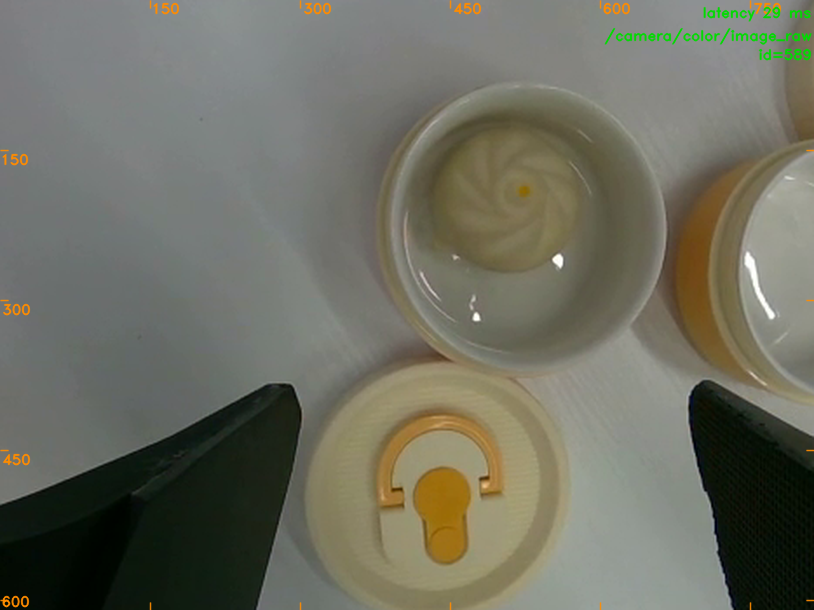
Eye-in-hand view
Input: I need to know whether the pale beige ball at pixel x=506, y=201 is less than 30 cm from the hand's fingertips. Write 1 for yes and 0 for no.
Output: 1
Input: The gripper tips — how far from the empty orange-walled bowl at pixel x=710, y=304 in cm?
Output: 17.1 cm from the fingertips.
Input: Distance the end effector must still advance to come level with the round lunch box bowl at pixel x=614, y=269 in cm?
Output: Roughly 11.7 cm.
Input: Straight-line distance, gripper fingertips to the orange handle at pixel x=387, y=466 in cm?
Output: Distance is 15.2 cm.
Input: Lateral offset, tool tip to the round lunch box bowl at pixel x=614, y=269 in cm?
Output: Estimate: 5.3 cm to the right.
